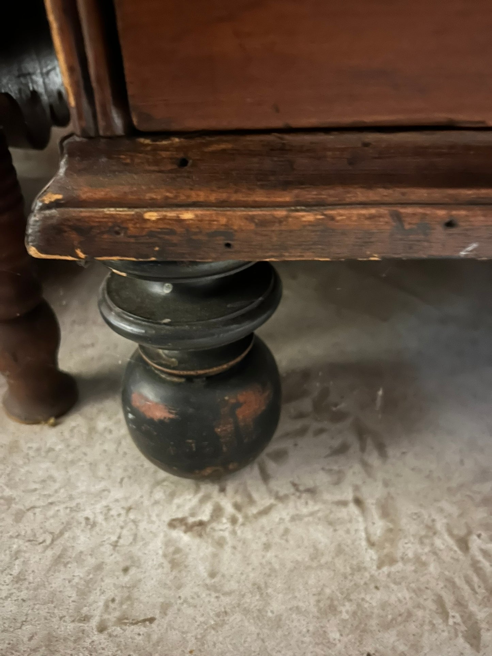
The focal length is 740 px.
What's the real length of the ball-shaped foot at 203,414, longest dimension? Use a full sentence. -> The overall length of the ball-shaped foot at 203,414 works out to 9.2 cm.
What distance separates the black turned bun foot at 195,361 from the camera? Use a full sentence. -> Relative to the camera, the black turned bun foot at 195,361 sits at a depth of 42.3 cm.
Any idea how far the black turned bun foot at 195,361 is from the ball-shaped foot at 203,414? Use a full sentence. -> The distance separating the black turned bun foot at 195,361 and the ball-shaped foot at 203,414 is roughly 3.2 cm.
